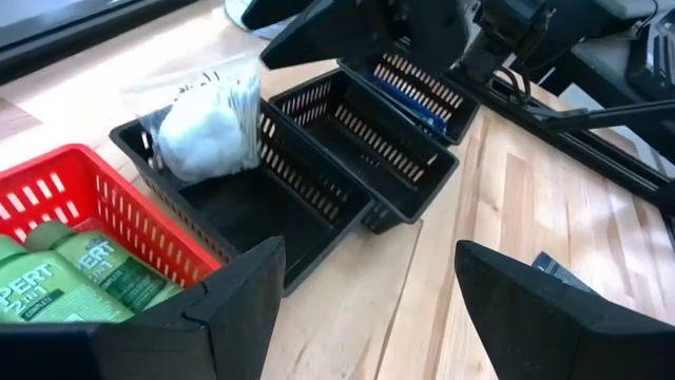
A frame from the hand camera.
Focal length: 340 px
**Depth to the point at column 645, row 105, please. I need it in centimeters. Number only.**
46.0

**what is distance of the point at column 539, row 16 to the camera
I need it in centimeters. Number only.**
43.2

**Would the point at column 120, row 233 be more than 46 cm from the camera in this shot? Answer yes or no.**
no

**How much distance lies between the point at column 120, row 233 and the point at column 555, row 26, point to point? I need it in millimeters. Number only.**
843

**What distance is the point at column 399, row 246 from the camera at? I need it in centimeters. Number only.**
31.2

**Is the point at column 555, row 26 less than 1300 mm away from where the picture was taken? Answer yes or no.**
yes

